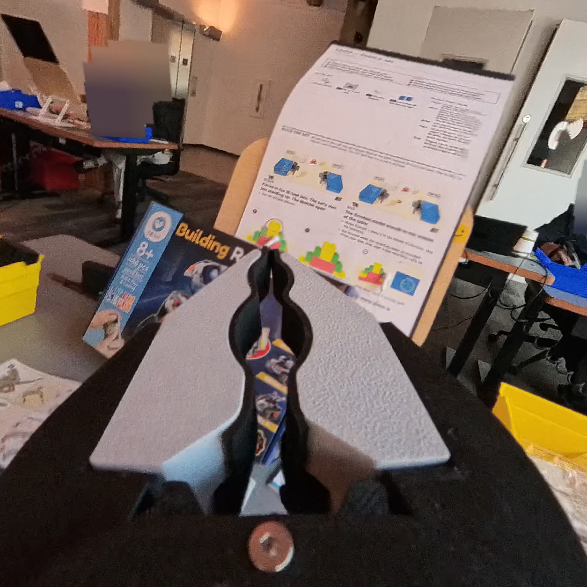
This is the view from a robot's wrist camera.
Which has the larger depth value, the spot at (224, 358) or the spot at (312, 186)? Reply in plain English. The spot at (312, 186) is the farther one.
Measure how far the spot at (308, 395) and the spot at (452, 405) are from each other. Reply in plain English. Roughly 3cm in a straight line.
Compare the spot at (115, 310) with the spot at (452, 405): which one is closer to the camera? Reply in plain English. Pretty sure it's the spot at (452, 405).
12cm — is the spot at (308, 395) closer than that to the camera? yep
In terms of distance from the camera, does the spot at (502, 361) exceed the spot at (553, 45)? nope
